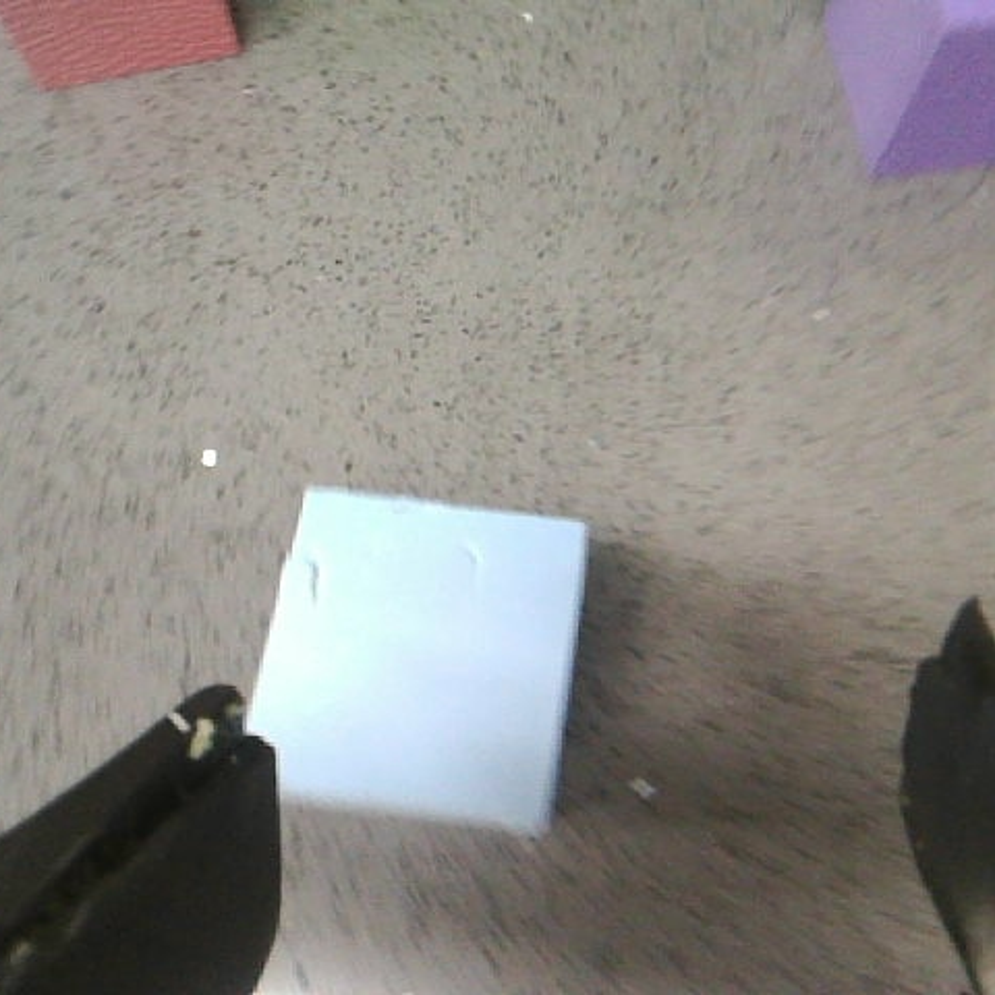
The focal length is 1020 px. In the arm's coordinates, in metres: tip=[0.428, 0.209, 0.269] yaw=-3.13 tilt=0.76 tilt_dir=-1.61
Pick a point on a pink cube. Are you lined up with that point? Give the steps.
Pink cube: pixel (73, 42)
Going straight down, the gripper lands at: (561, 835)
Gap right in the image ~ -0.136 m
Gap up in the image ~ 0.215 m
Image right, in the arm's axes = (cos(yaw), sin(yaw)) = (cos(-3.13), sin(-3.13)) = (-1.000, -0.012)
Image up, in the arm's axes = (-sin(yaw), cos(yaw)) = (0.012, -1.000)
Move = gap right * image right + gap up * image up = -0.136 * (-1.000, -0.012) + 0.215 * (0.012, -1.000) = (0.139, -0.213) m
New position = tip + move = (0.428, 0.209) + (0.139, -0.213) = (0.567, -0.004) m
Distance to move = sqrt(0.139**2 + (-0.213)**2) = 0.254 m
Lined up (within 0.02 m)? 0.254 >= 0.02, so no
